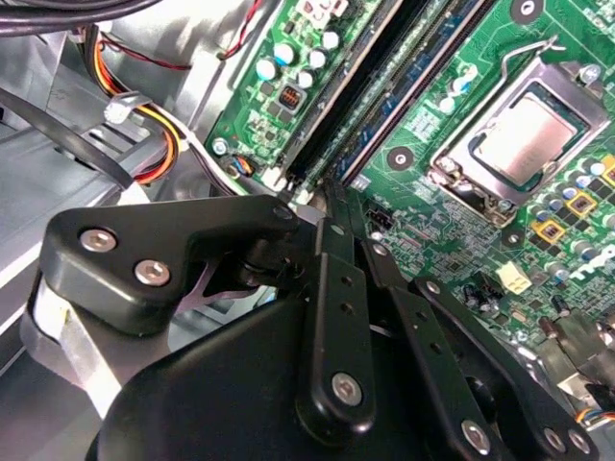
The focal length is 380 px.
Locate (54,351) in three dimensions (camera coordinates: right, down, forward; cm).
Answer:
(-5.5, 2.7, 8.2)

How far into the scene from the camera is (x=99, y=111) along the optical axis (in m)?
0.15

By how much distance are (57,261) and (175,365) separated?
0.098 feet

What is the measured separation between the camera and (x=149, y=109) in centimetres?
15.6

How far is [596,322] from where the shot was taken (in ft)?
0.71

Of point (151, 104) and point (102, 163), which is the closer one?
point (102, 163)

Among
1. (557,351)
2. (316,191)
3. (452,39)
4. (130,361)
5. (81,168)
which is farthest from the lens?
(557,351)

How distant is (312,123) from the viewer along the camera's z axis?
0.511ft

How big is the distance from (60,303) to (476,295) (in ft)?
0.65

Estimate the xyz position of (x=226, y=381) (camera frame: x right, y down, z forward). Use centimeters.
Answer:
(-1.3, 2.6, 6.4)

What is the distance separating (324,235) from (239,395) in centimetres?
6.3

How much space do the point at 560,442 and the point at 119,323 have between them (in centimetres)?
9.4

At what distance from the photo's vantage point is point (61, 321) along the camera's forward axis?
0.245ft

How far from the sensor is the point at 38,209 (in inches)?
3.94

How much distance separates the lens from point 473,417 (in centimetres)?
7.2

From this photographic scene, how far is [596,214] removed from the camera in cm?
18.6

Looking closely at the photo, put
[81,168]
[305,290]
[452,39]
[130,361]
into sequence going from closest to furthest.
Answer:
[130,361] → [305,290] → [81,168] → [452,39]

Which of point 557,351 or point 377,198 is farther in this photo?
point 557,351

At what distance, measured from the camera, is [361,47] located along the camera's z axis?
0.14 meters

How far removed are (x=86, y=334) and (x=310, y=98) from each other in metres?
0.13

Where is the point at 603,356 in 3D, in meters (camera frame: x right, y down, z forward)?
(0.154, 0.067, 0.195)

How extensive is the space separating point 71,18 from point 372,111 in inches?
4.30

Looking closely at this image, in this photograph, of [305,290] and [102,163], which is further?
[102,163]
